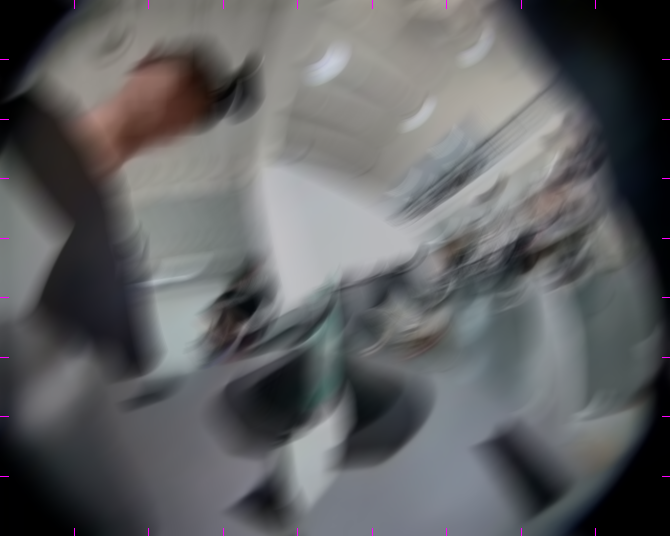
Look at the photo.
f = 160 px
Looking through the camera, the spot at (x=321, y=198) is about 8.2 ft away.
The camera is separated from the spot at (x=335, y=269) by 6.6 ft.
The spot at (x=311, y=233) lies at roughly 6.9 ft from the camera.
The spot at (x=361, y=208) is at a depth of 9.3 ft.
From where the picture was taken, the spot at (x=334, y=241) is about 7.2 ft away.
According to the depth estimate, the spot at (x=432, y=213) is 15.1 ft from the camera.
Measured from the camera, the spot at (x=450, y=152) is 15.6 ft away.
